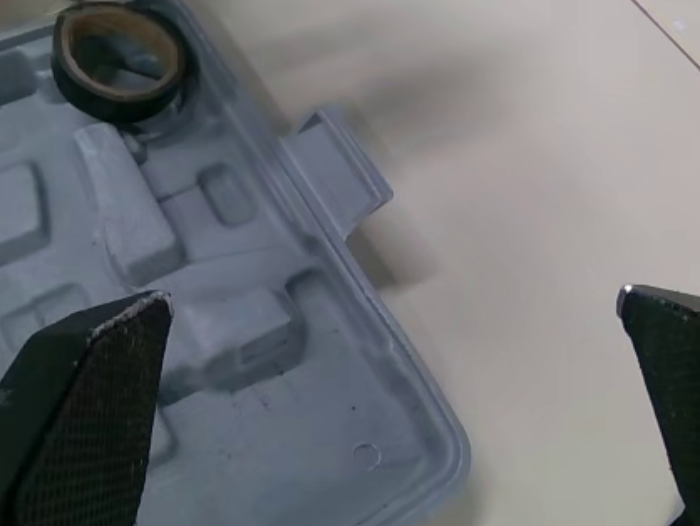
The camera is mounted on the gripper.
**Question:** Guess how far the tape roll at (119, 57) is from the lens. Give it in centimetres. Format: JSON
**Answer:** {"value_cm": 23}

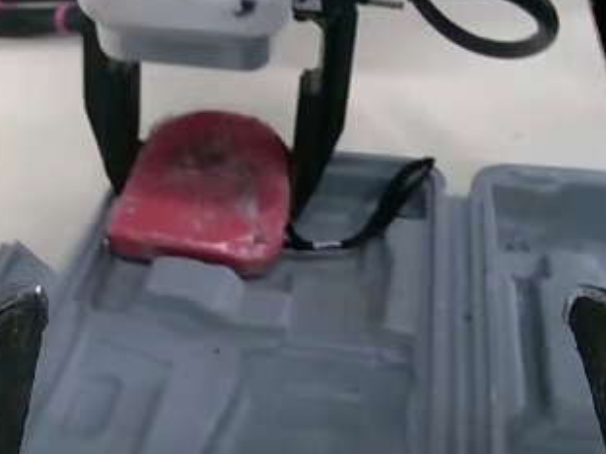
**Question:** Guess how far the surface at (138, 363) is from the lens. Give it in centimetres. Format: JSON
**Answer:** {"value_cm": 23}

